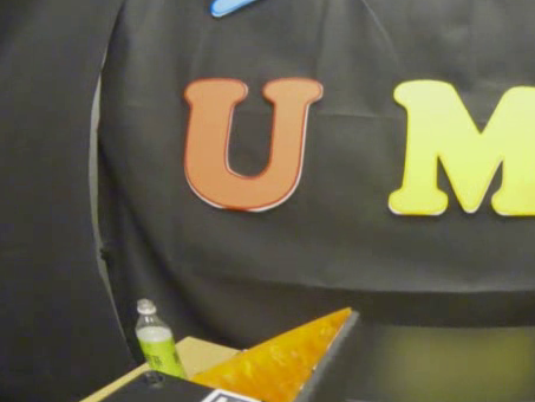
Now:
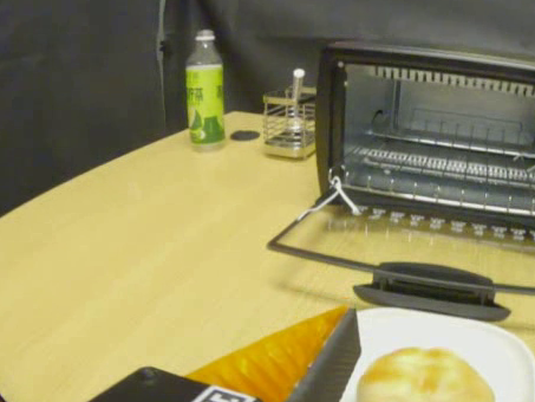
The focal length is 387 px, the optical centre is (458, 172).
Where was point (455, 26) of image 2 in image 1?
[397, 267]
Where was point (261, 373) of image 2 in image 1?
on the gripper
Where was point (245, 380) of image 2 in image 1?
on the gripper
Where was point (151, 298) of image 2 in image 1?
out of view
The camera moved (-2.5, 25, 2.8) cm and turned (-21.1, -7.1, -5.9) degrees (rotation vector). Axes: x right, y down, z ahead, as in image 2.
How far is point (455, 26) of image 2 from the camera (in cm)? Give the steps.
Match in image 1: (397, 267)
Lens distortion: too large to triangulate
Estimated depth: about 69.0 cm
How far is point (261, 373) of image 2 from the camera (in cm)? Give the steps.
Match in image 1: it moves with the camera, so can't triangulate
Estimated depth: about 8.5 cm
